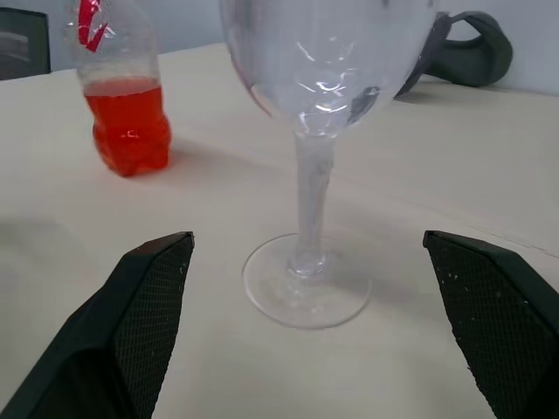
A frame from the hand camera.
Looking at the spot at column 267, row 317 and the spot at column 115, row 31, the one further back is the spot at column 115, row 31.
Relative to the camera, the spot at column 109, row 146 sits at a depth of 27.9 centimeters.
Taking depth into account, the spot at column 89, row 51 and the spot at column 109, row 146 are 7.1 centimeters apart.
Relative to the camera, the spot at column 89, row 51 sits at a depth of 24.1 centimeters.
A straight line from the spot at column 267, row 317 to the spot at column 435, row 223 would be 14.4 centimeters long.
